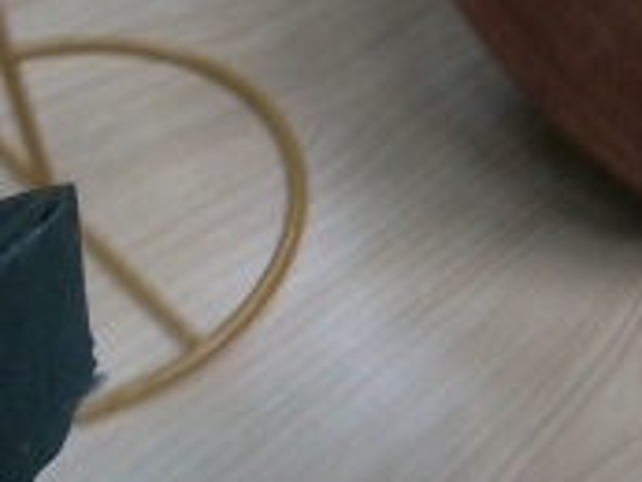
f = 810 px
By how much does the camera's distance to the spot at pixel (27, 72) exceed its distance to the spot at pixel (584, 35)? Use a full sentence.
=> From the camera, the spot at pixel (27, 72) is more distant than the spot at pixel (584, 35) by 4 inches.
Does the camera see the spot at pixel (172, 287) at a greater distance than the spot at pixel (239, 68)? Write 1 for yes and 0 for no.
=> 0
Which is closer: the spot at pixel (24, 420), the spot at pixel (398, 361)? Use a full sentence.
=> Looking at the spot at pixel (24, 420) and the spot at pixel (398, 361), what sits nearer the lens is the spot at pixel (24, 420).
